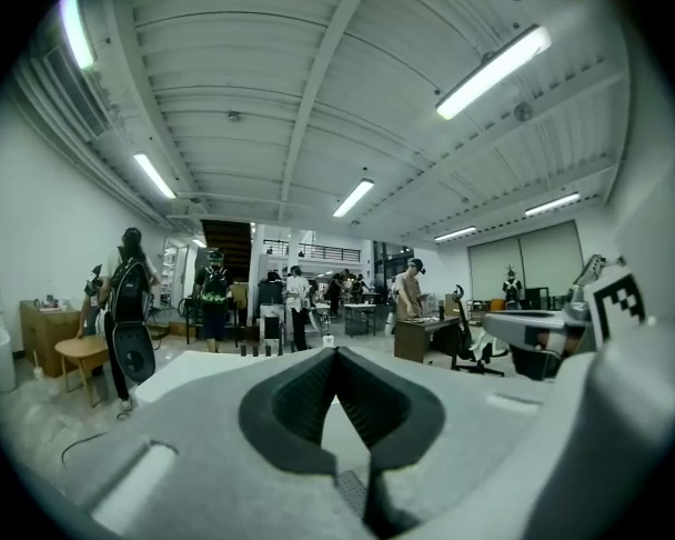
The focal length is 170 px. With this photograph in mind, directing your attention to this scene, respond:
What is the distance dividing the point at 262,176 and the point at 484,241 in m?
5.978

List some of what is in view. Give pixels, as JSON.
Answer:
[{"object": "mat", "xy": [352, 492]}]

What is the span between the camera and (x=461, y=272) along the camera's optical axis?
465.5cm

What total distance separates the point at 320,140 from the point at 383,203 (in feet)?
5.672

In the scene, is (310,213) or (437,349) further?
(310,213)

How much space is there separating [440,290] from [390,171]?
4.504 m

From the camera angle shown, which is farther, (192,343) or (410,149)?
(192,343)

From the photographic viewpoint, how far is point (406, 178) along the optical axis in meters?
2.238

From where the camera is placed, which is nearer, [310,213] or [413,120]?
[413,120]

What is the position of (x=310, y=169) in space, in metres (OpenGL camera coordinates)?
(-0.385, 1.428, -2.139)

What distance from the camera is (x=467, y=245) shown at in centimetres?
452.3

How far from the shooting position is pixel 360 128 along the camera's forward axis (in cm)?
145.1

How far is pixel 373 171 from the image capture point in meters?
2.160

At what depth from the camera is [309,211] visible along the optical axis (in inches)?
135.21

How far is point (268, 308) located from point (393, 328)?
2.149 metres

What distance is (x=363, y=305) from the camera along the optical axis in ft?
13.091

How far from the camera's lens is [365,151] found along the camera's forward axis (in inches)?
70.45

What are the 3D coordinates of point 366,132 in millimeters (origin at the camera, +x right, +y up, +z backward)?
(325, 1504, -1507)
